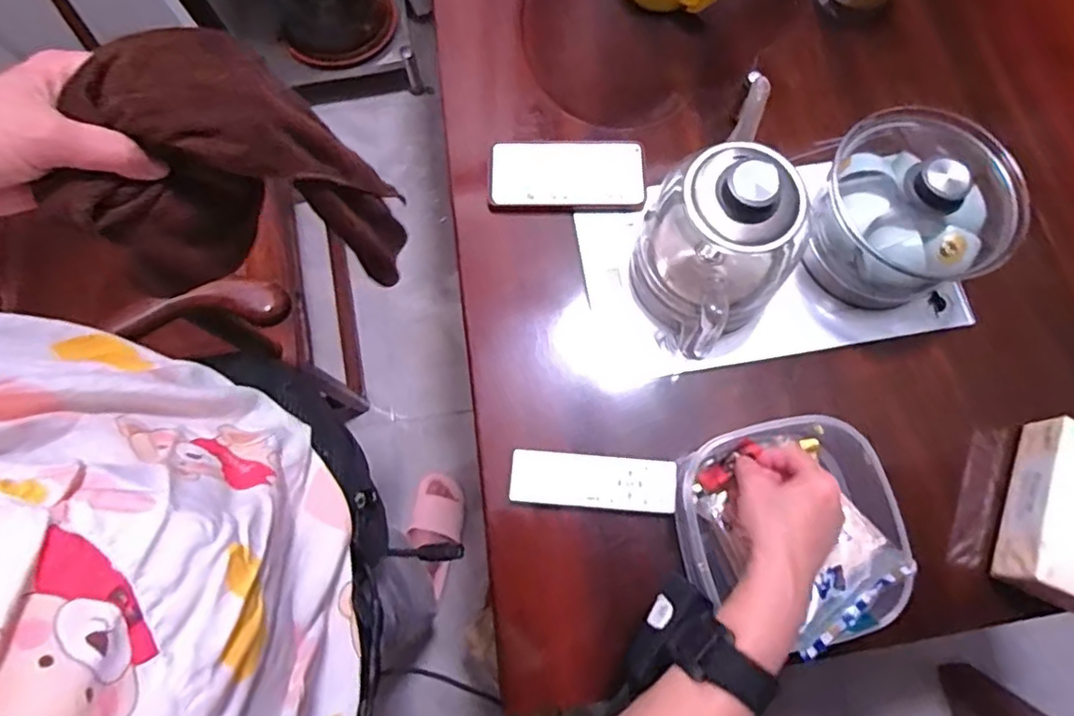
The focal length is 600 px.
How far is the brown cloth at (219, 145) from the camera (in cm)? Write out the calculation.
Edge pixels: (89, 54), (395, 283)
Actual span: about 25.9 cm
Span in pixels = sqrt((395 - 89)^2 + (283 - 54)^2) = 382 px
Depth = focal length * actual span / span in pixels = 600 * 25.9 / 382 = 40.7 cm
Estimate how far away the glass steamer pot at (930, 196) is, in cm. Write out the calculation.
Edge pixels: (810, 213), (1030, 213)
Actual span: about 20.0 cm
Span in pixels = 1030 - 810 = 220 px
Depth = focal length * actual span / span in pixels = 600 * 20.0 / 220 = 54.5 cm
